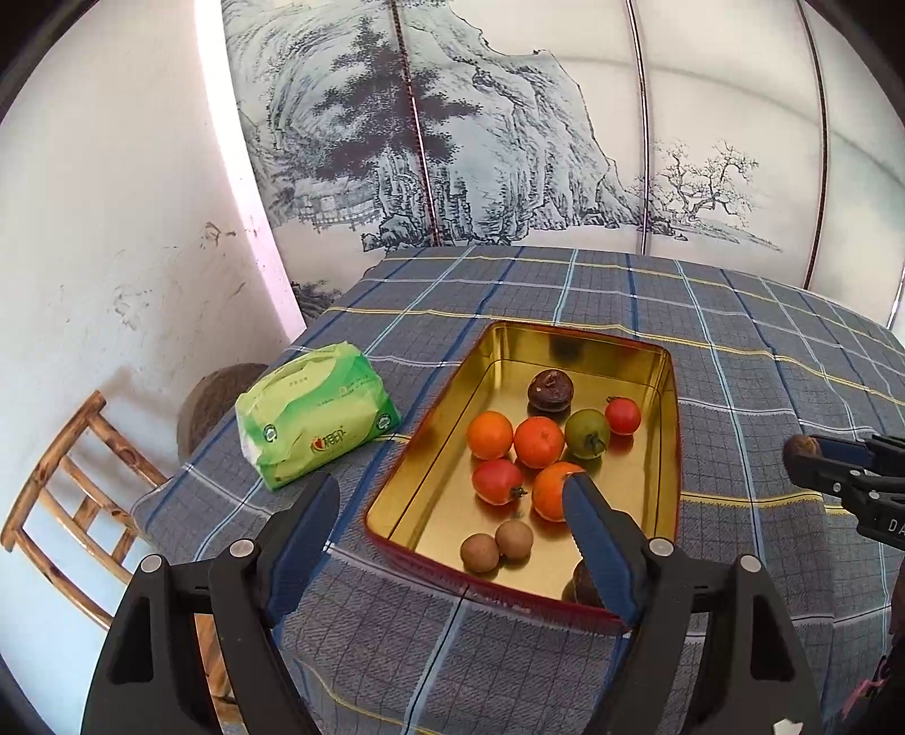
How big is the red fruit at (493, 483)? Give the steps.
Physical span ≈ 3.3 cm
Opposite edges: (476, 491), (520, 471)
Span in the image = √((520 - 476)² + (491 - 471)²) = 48 px
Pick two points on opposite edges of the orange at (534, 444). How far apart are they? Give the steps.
Physical span ≈ 3.6 cm
Opposite edges: (518, 456), (558, 427)
Span in the image = √((558 - 518)² + (456 - 427)²) = 49 px
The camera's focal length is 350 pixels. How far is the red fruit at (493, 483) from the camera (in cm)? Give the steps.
Depth = focal length × physical span / span in the image = 350 × 3.3 / 48 = 24.1 cm
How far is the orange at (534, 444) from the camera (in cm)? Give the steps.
Depth = focal length × physical span / span in the image = 350 × 3.6 / 49 = 25.7 cm
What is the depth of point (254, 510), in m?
0.250
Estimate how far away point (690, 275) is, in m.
0.494
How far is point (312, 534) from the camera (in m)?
0.084
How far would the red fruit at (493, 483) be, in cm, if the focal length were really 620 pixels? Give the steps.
Depth = focal length × physical span / span in the image = 620 × 3.3 / 48 = 42.6 cm
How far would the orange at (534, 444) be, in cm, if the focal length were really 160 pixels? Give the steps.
Depth = focal length × physical span / span in the image = 160 × 3.6 / 49 = 11.8 cm
